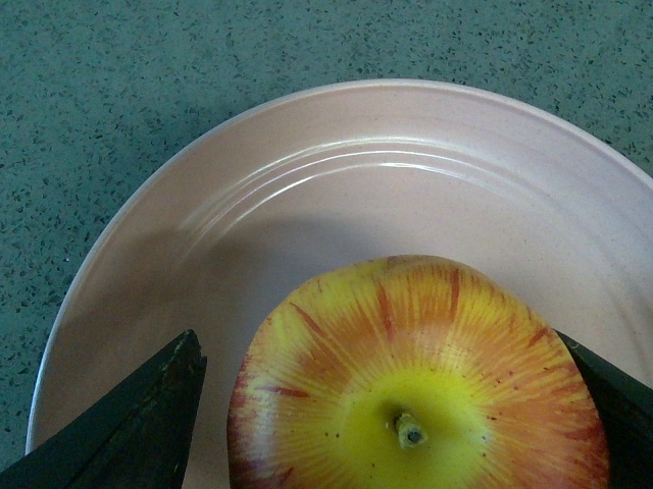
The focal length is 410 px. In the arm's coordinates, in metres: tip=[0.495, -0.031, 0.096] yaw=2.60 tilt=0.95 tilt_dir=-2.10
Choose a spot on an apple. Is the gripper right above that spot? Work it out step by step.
Apple: pixel (400, 372)
Where the gripper would land: (361, 336)
Gap right in the image ~ 0.004 m
Gap up in the image ~ -0.013 m
Image right, in the arm's axes = (cos(yaw), sin(yaw)) = (cos(2.60), sin(2.60)) = (-0.857, 0.516)
Image up, in the arm's axes = (-sin(yaw), cos(yaw)) = (-0.516, -0.857)
Move = gap right * image right + gap up * image up = 0.004 * (-0.857, 0.516) + (-0.013) * (-0.516, -0.857) = (0.003, 0.013) m
Target = tip + move = (0.495, -0.031) + (0.003, 0.013) = (0.498, -0.018) m
Distance to move = sqrt(0.003**2 + 0.013**2) = 0.013 m
Lined up (within 0.02 m)? 0.013 < 0.02, so yes
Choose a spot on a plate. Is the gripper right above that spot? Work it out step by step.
Plate: pixel (330, 177)
Where the gripper would land: (361, 336)
Gap right in the image ~ -0.008 m
Gap up in the image ~ 0.062 m
Image right, in the arm's axes = (cos(yaw), sin(yaw)) = (cos(2.60), sin(2.60)) = (-0.857, 0.516)
Image up, in the arm's axes = (-sin(yaw), cos(yaw)) = (-0.516, -0.857)
Move = gap right * image right + gap up * image up = -0.008 * (-0.857, 0.516) + 0.062 * (-0.516, -0.857) = (-0.025, -0.057) m
Target = tip + move = (0.495, -0.031) + (-0.025, -0.057) = (0.470, -0.088) m
Distance to move = sqrt((-0.025)**2 + (-0.057)**2) = 0.062 m
Lined up (within 0.02 m)? 0.062 >= 0.02, so no
